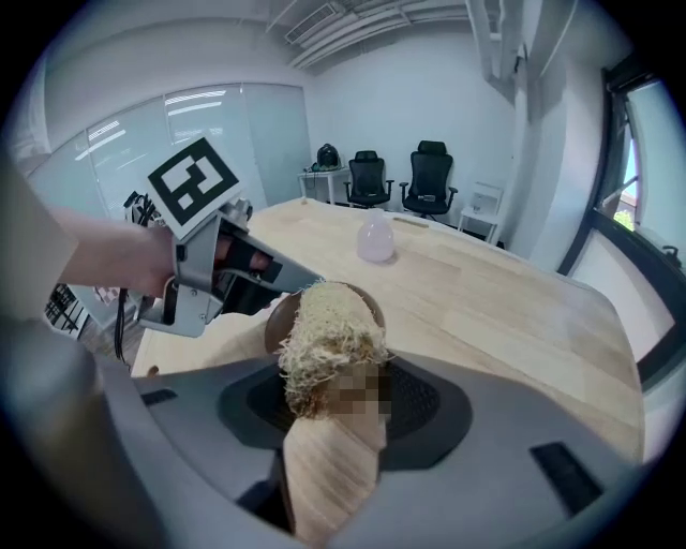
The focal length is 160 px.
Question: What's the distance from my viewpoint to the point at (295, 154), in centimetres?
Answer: Approx. 250.4 centimetres.

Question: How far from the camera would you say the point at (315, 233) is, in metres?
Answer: Approx. 0.447 metres.

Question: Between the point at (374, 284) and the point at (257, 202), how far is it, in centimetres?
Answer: Approx. 280.8 centimetres.

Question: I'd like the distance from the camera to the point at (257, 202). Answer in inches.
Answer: Approx. 93.0 inches.

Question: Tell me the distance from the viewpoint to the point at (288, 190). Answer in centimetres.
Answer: Approx. 270.0 centimetres.

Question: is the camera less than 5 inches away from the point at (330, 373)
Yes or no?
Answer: Yes.

